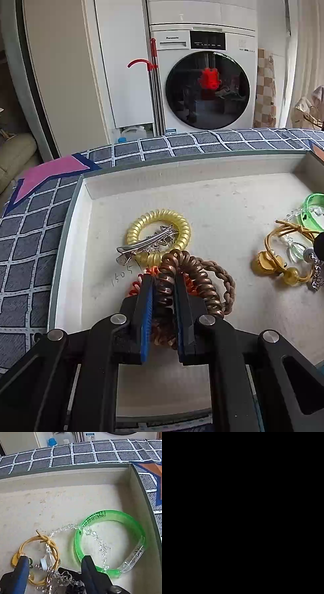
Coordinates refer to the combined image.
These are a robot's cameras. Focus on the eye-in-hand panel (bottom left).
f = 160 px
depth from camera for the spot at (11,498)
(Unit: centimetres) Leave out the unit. 22.4
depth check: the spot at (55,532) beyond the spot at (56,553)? Yes
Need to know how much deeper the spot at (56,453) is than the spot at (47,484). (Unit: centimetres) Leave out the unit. 7.3
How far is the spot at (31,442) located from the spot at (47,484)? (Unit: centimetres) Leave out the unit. 79.6
